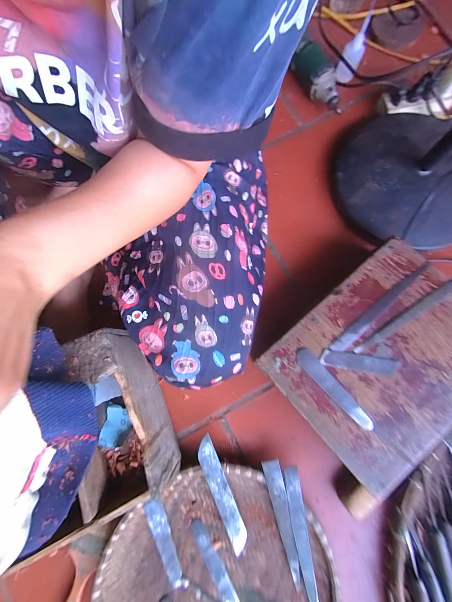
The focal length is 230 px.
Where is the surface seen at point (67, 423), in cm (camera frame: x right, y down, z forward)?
(-15.9, 12.3, 23.3)

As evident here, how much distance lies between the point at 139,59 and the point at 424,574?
66.5 centimetres

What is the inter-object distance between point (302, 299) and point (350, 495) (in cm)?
29.4

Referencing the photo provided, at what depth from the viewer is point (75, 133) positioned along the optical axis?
247 mm

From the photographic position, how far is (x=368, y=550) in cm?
34.0

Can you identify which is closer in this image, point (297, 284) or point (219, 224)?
point (219, 224)

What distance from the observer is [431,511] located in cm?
34.0

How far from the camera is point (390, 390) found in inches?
12.56

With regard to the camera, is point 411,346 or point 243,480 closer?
point 411,346

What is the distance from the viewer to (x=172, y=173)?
0.23m

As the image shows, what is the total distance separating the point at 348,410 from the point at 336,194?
0.37m

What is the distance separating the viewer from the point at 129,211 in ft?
0.65

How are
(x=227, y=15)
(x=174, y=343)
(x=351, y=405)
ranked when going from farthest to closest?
1. (x=351, y=405)
2. (x=174, y=343)
3. (x=227, y=15)

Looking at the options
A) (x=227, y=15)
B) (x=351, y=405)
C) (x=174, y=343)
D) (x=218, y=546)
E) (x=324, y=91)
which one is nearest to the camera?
(x=227, y=15)

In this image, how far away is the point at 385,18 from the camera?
484mm

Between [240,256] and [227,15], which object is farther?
[240,256]

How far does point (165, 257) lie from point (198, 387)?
0.555 feet

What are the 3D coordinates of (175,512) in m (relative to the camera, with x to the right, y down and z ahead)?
(-0.077, 0.324, 0.357)

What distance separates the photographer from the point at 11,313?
124mm

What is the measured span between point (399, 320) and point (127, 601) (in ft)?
1.83

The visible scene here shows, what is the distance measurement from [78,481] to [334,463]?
0.35 metres

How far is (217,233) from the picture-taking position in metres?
0.30

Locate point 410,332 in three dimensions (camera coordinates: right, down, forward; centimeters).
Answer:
(26.1, 4.5, 32.9)
